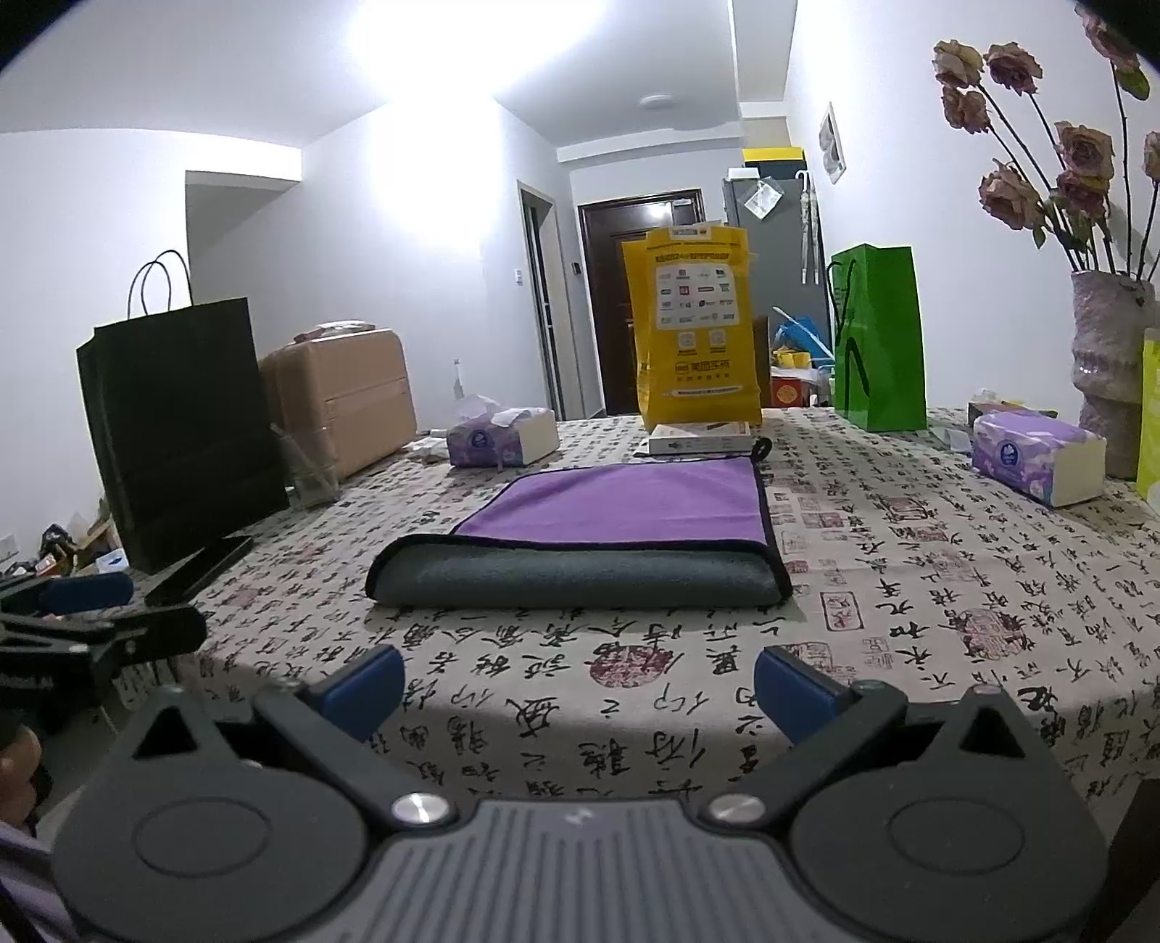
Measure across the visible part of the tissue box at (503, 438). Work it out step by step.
Actual size ≈ 16.1 cm
Opposite edges: (447, 444), (557, 433)
Size in pixels = √((557 − 447)² + (444 − 433)²) = 111 px
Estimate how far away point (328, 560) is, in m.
0.493
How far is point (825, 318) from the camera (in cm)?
285.6
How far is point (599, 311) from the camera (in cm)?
480.0
